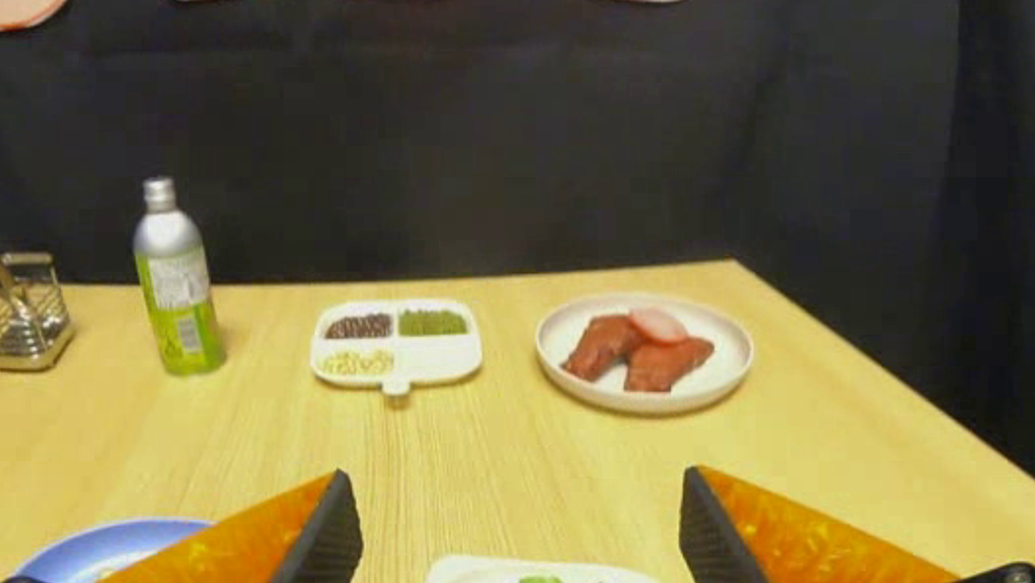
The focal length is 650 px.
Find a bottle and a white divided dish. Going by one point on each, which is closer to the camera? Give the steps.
Bottle: pixel (174, 280), depth ≈ 49.1 cm
White divided dish: pixel (396, 345), depth ≈ 57.8 cm
Compare the depths: 49.1 < 57.8
Closer: bottle
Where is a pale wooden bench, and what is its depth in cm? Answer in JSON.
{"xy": [506, 450], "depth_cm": 44.6}
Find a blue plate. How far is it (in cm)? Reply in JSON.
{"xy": [101, 546], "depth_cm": 25.7}
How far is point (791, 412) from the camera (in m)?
0.47
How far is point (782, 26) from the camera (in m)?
0.78
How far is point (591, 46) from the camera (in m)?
0.77
